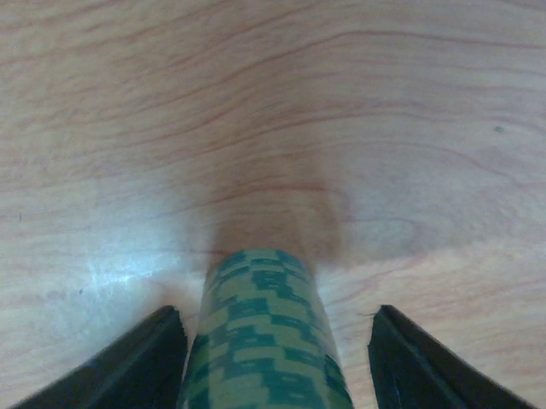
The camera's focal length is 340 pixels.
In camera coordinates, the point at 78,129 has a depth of 96 mm.
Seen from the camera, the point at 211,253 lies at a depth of 112 mm.
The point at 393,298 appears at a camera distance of 122 mm.
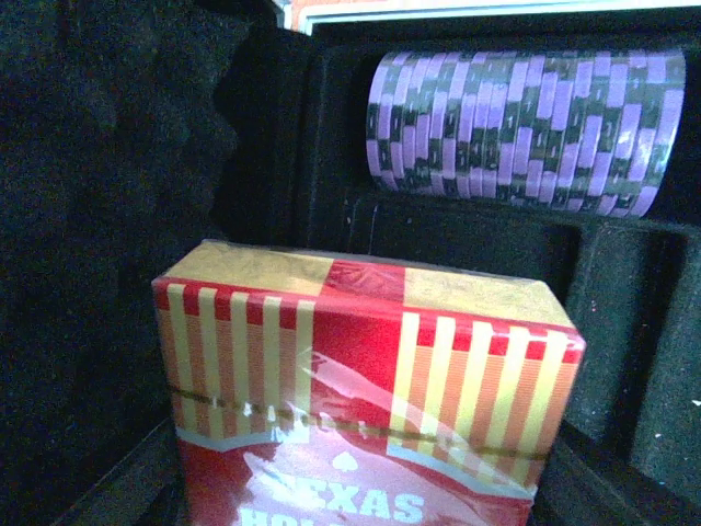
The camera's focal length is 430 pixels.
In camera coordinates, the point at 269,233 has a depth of 134 mm.
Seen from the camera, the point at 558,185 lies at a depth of 102 mm.
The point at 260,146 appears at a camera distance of 130 mm.
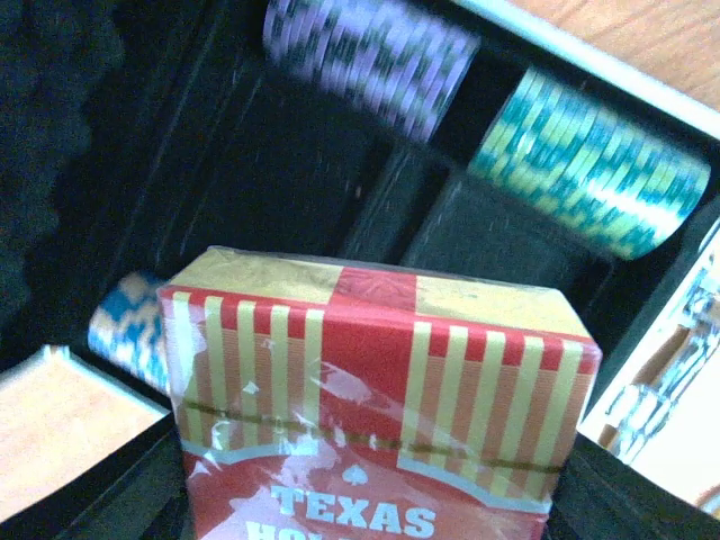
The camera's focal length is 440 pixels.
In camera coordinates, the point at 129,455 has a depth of 68 mm.
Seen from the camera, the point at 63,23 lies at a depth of 132 mm.
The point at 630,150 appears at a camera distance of 140 mm.
